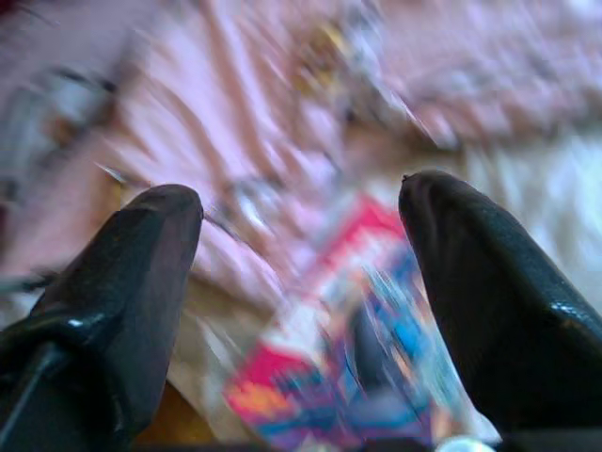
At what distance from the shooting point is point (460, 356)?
76 mm

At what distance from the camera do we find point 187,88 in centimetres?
34.6

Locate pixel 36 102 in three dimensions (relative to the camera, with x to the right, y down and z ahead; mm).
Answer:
(-282, -130, 406)

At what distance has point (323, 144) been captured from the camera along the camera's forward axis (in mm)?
335

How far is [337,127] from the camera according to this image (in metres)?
0.341

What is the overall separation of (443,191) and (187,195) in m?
0.061

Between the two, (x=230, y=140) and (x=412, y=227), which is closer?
(x=412, y=227)

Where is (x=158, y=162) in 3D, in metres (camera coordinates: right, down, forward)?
(-0.117, -0.050, 0.316)

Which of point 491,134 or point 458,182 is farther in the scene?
point 491,134

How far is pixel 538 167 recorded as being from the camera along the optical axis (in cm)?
33.7

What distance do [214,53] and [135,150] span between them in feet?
0.425

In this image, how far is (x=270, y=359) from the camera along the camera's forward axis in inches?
11.57

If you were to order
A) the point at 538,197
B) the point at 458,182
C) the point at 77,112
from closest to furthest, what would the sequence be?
the point at 458,182 → the point at 538,197 → the point at 77,112

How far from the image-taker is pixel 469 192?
0.253ft

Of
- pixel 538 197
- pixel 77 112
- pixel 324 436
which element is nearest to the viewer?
pixel 324 436

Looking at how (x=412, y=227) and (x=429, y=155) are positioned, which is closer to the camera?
(x=412, y=227)

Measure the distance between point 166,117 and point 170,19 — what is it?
0.468 feet

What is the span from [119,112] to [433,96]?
28.5cm

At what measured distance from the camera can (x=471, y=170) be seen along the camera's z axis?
13.60 inches

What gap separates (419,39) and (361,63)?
7.5 cm

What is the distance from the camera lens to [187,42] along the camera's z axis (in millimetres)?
374

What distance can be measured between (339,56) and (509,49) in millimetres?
161

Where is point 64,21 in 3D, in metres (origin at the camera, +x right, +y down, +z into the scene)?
(-0.271, -0.234, 0.438)
